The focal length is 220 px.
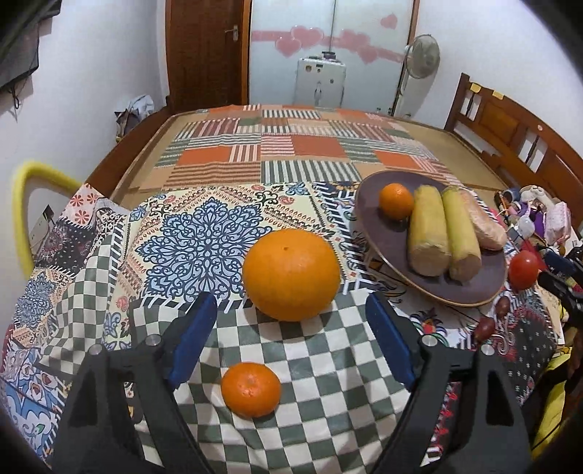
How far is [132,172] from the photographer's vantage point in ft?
1.952

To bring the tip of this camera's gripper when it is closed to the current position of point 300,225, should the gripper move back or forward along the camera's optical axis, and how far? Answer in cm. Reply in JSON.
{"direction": "forward", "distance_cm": 9.0}

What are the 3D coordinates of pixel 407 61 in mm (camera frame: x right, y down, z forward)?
(845, -1274, 1109)

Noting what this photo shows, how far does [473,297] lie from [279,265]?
16.6cm

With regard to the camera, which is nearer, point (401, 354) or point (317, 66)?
point (401, 354)

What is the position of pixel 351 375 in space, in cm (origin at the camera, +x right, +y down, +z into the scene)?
(3.9, 9.3, 12.4)

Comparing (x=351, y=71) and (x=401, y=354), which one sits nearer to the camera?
(x=401, y=354)

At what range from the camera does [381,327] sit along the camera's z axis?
0.088 metres

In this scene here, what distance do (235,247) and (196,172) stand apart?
50.6 centimetres

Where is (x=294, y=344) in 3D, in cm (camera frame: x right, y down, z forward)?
(0.2, 7.4, 13.9)

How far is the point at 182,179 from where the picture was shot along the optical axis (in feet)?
1.890

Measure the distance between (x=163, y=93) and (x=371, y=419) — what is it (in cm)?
295.5

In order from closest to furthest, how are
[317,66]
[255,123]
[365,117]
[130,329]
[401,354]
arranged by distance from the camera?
[401,354]
[130,329]
[255,123]
[365,117]
[317,66]

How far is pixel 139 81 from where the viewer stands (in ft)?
4.411

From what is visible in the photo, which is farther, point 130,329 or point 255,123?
point 255,123

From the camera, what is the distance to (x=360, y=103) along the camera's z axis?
182.5 centimetres

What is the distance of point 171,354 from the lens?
0.203 ft

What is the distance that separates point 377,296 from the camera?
0.101 meters

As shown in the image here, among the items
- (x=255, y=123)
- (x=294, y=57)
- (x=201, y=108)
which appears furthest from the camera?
(x=201, y=108)

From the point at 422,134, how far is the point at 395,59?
3.838ft

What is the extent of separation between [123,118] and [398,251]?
73.43 inches

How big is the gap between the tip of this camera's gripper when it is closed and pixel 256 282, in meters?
0.022

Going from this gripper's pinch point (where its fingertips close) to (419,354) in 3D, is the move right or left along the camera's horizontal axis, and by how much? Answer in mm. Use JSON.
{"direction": "right", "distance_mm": 46}

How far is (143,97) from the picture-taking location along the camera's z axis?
1228 mm

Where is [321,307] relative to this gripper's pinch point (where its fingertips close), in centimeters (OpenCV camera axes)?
(1.8, 1.0, 0.2)

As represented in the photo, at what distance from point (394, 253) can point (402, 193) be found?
0.064 metres

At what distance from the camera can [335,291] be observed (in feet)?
0.448
